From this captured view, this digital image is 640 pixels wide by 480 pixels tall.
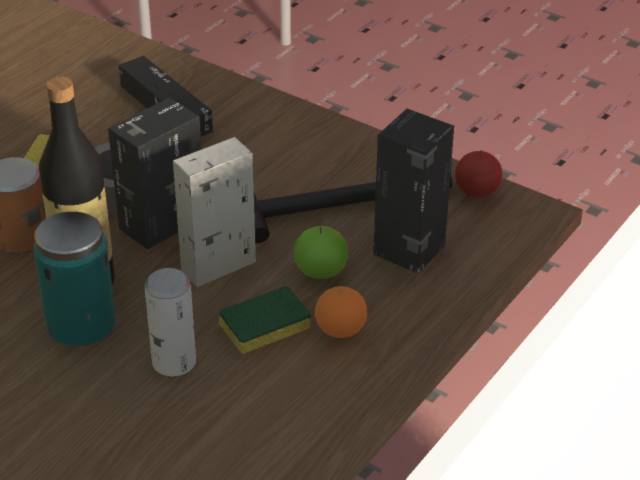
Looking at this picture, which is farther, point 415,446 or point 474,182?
point 415,446

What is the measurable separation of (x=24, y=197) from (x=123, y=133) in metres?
0.155

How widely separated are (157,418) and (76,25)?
2.986 ft

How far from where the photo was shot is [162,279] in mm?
1646

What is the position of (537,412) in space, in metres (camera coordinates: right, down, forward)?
(0.179, 0.142, 1.167)

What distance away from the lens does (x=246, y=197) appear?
70.91 inches

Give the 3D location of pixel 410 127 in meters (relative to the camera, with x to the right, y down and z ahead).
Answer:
(0.113, -0.141, 1.776)

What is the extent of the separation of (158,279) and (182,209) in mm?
161

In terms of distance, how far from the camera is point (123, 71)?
2171mm

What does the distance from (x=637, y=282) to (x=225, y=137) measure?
939mm

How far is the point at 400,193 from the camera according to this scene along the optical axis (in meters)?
1.799

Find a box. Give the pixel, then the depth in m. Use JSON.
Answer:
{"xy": [151, 168], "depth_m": 1.826}

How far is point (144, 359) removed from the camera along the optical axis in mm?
1735

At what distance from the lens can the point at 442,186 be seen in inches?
71.68

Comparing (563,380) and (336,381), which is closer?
(563,380)

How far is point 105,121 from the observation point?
83.81 inches

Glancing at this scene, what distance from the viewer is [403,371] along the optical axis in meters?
1.721

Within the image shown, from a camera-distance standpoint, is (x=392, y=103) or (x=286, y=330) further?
(x=392, y=103)
